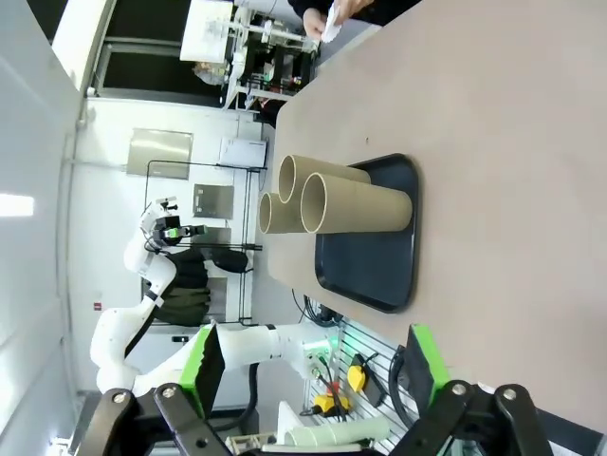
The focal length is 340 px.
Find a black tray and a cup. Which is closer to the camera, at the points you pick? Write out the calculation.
Black tray: at (367, 268), depth ≈ 63.1 cm
Cup: at (338, 204), depth ≈ 45.4 cm
Comparison: 45.4 < 63.1
Answer: cup
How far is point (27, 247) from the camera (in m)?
2.410
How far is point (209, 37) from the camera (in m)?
2.746
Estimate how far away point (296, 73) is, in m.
3.105
